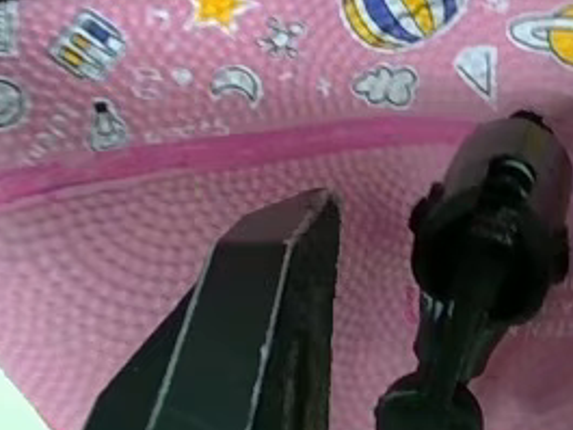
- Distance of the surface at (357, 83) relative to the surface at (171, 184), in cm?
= 3.1
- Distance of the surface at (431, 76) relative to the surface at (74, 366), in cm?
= 6.6
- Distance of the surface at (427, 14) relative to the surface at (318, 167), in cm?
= 2.9
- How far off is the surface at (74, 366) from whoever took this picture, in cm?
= 12.5
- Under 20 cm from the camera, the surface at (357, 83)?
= yes
